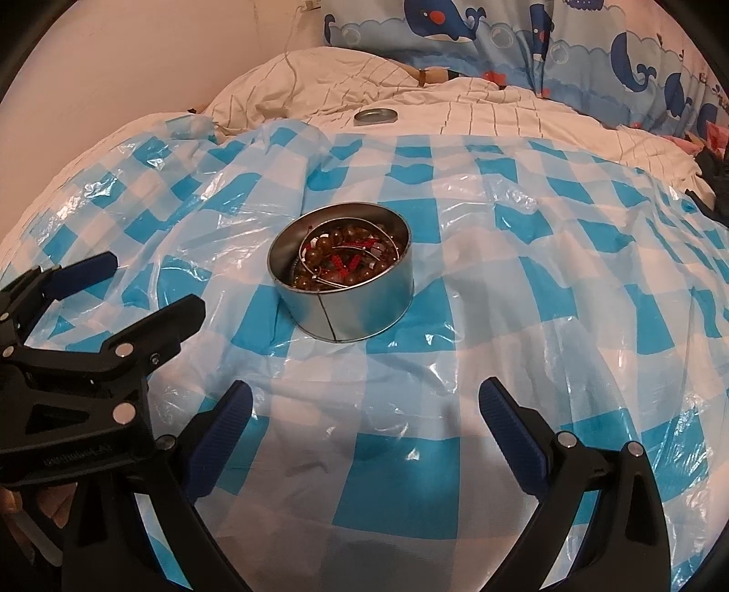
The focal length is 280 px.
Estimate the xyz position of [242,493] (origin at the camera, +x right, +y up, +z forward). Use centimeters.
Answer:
(-6.6, -10.1, 11.4)

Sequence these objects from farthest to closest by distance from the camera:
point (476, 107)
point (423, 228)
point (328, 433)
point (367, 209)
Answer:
point (476, 107) → point (423, 228) → point (367, 209) → point (328, 433)

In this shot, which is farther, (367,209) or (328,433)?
(367,209)

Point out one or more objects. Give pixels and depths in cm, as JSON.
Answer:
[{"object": "white quilt", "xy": [500, 114], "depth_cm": 47.5}]

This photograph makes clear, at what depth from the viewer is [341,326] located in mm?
172

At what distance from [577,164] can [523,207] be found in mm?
204

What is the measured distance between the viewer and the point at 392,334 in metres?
0.175

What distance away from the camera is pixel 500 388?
0.095 m

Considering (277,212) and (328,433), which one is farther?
(277,212)

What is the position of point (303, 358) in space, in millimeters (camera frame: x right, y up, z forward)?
(-41, -34, 176)

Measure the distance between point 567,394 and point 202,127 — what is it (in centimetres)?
66.4

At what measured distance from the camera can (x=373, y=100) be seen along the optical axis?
2.099 ft

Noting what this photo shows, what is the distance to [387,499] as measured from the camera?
108 millimetres

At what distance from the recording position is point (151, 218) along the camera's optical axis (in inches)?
12.27

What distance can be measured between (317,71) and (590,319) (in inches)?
36.94

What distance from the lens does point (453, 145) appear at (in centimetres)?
38.2

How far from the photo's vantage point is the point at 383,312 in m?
0.172
